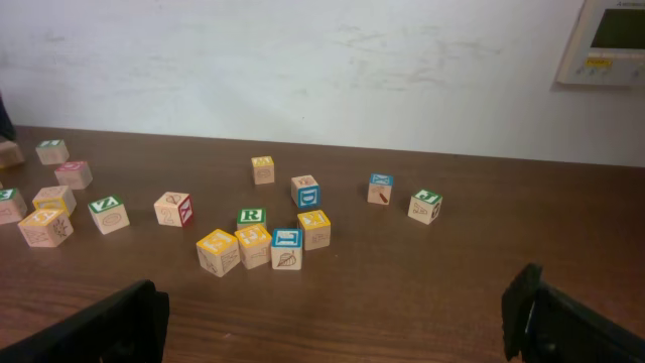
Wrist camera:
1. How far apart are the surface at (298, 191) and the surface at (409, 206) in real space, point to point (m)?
~0.158 m
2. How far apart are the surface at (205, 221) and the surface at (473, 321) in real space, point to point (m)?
~0.318 m
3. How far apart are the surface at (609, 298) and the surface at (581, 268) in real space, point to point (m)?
~0.042 m
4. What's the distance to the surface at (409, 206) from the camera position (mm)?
~460 mm
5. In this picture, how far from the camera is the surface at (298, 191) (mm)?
~434 mm
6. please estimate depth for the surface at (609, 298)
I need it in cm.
~32.1 cm
